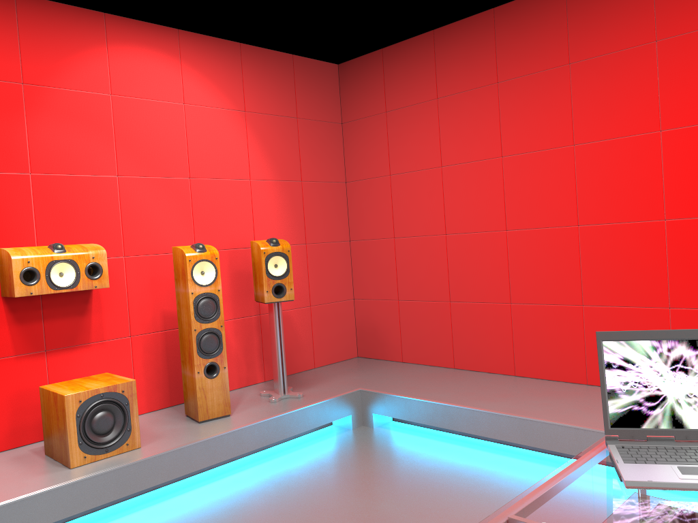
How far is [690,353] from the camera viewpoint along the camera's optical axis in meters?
1.52

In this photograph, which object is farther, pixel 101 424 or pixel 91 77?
pixel 91 77

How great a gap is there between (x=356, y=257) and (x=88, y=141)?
7.60 ft

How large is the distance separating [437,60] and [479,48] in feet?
1.18

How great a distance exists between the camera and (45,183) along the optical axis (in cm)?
343

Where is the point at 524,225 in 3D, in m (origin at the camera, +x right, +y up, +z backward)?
(1.17, 0.24, -4.02)

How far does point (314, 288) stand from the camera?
16.0ft

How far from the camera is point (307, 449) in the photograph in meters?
3.70

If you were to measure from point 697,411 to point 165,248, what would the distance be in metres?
3.24

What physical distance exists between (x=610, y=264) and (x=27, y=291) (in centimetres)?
328

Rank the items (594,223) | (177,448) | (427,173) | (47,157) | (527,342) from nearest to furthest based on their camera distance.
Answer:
(177,448)
(47,157)
(594,223)
(527,342)
(427,173)

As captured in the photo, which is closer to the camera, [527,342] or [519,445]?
[519,445]

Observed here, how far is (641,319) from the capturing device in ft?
11.6

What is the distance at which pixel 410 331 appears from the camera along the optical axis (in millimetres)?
4768

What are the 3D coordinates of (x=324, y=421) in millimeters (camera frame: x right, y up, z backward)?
(-158, -1019, -3837)

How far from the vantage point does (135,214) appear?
150 inches

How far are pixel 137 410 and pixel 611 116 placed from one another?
3.14 meters

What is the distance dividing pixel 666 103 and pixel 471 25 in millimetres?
1451

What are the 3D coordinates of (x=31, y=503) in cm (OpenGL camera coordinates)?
(-137, -105, -261)

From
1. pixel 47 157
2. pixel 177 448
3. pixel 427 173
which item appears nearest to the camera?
pixel 177 448

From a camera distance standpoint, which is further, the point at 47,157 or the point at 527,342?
the point at 527,342

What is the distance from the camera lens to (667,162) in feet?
11.1

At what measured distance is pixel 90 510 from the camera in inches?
118
